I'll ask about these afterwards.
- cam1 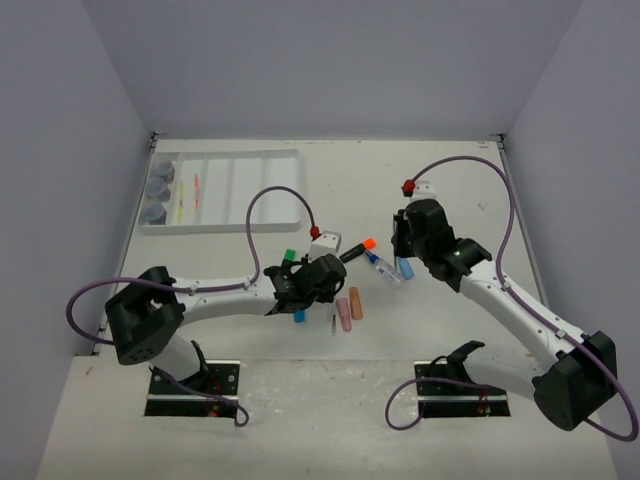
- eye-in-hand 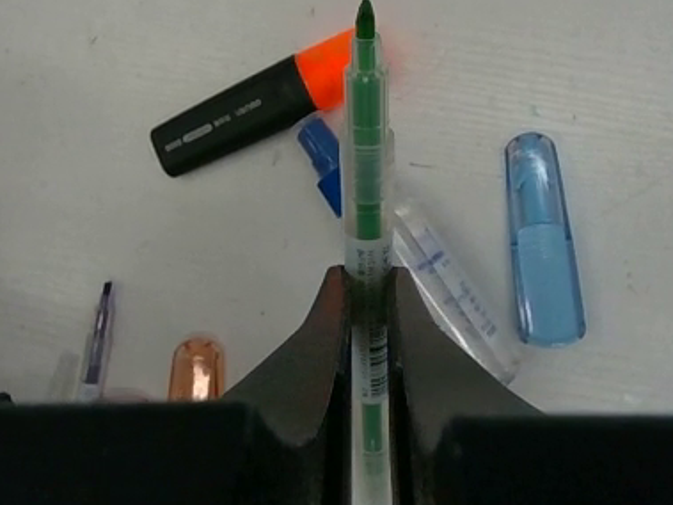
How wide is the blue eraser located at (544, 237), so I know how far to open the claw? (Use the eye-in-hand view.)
0.024 m
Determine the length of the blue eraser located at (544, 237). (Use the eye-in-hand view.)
0.084 m
